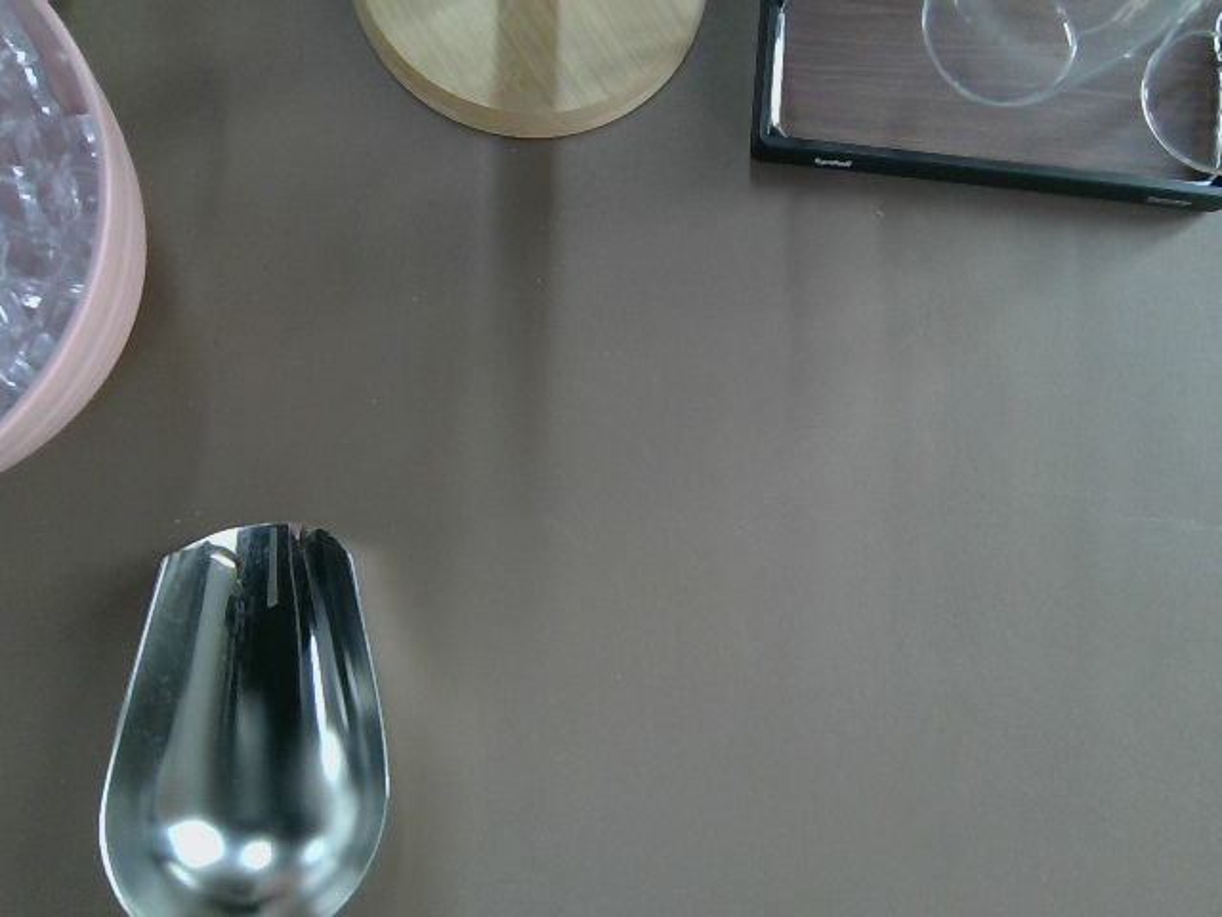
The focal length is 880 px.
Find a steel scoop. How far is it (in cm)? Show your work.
Pixel: (243, 797)
Endpoints: (121, 720), (380, 720)
Span in the image = 380 - 121 = 259 px
True span ≈ 8.8 cm
Depth = focal length × true span / span in the image = 880 × 8.8 / 259 = 29.9 cm
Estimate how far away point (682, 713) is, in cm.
34.7
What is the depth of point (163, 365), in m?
0.347
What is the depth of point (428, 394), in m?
0.352
